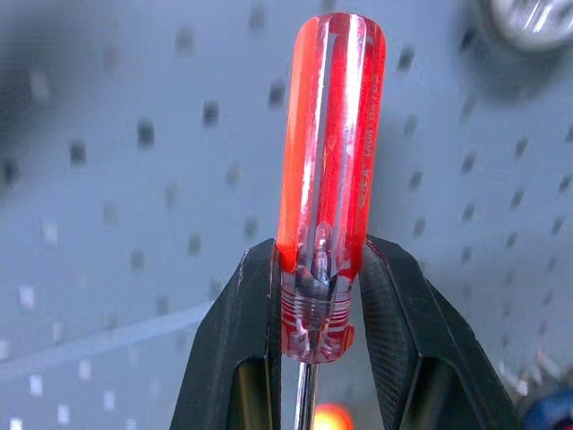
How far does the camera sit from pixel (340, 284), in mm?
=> 90
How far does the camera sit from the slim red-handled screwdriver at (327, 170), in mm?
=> 84
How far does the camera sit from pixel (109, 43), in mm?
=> 119
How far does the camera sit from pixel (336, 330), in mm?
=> 94
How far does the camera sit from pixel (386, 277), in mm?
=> 75
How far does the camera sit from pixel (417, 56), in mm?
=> 137
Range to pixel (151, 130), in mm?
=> 135
